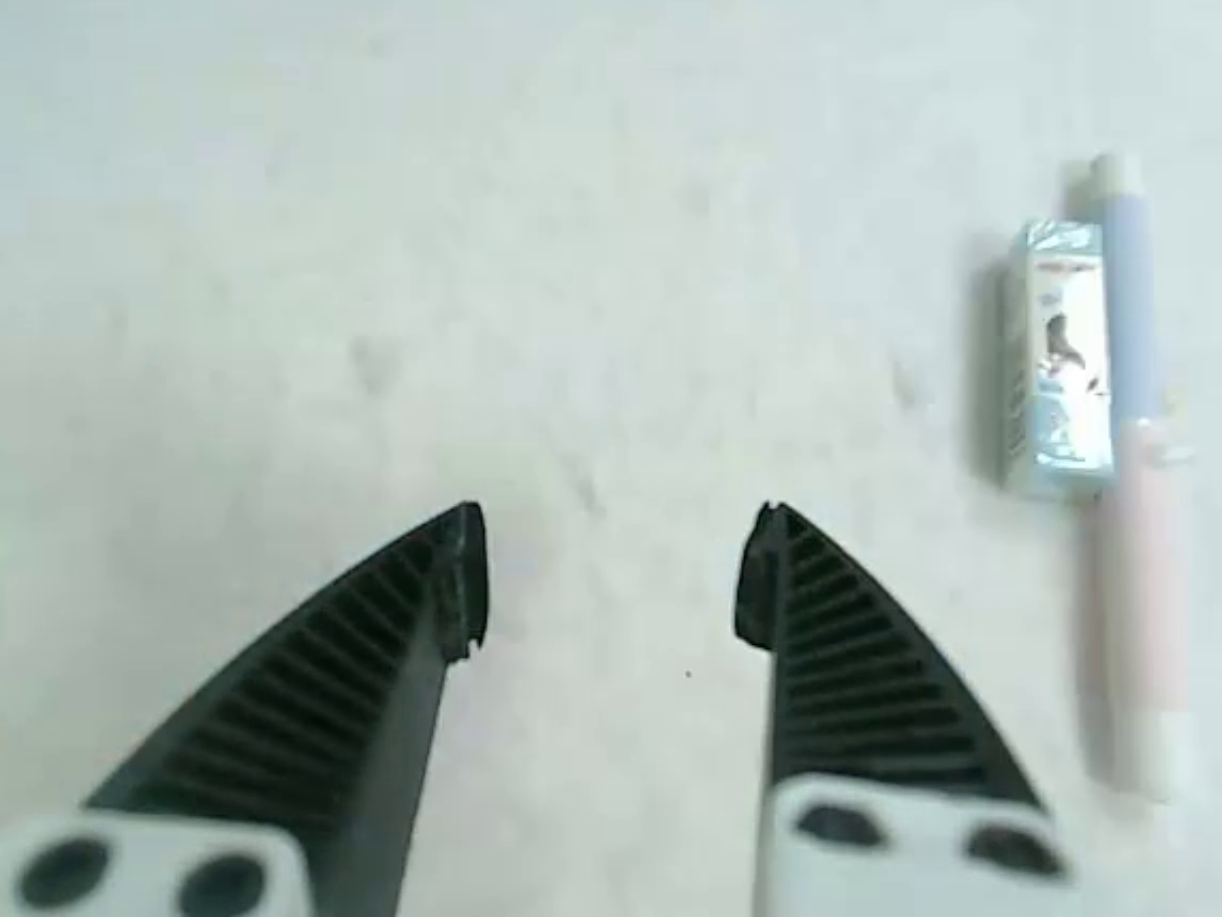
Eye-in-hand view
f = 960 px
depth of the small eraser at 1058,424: 18.7 cm
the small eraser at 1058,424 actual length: 6.0 cm
